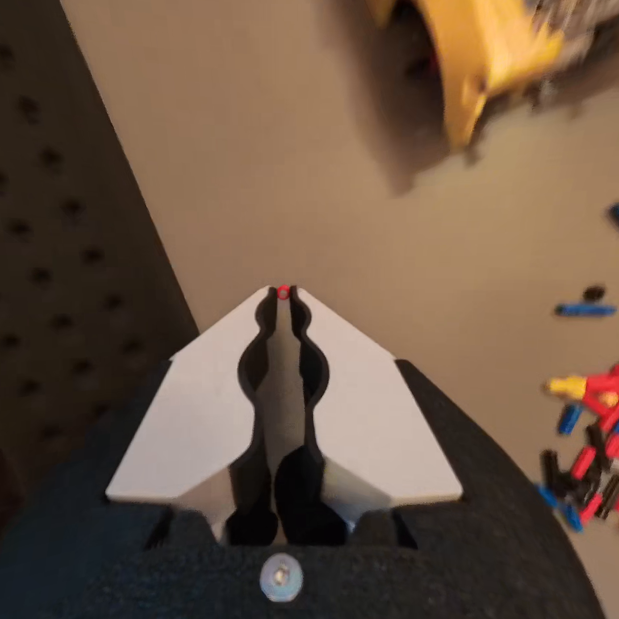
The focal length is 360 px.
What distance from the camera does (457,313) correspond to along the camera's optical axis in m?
0.18

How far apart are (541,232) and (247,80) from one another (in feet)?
0.50

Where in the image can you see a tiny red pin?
[282, 293]

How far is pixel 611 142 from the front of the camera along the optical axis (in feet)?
0.58

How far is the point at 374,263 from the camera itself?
17.8 centimetres

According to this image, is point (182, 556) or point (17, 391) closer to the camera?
point (182, 556)

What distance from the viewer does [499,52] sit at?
12.6cm

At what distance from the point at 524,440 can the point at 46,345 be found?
0.23 m

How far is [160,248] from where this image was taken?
0.17 metres

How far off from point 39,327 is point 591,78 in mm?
268

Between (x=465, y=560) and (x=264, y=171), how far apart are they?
0.539 ft

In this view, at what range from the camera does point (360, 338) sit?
105mm

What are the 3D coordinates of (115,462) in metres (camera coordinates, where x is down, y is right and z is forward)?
(0.030, -0.037, 0.066)

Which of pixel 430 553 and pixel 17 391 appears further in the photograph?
pixel 17 391

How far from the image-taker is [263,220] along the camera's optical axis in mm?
175

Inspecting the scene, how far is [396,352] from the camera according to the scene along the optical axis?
0.18m

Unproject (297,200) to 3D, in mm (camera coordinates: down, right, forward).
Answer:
(-52, -6, 175)
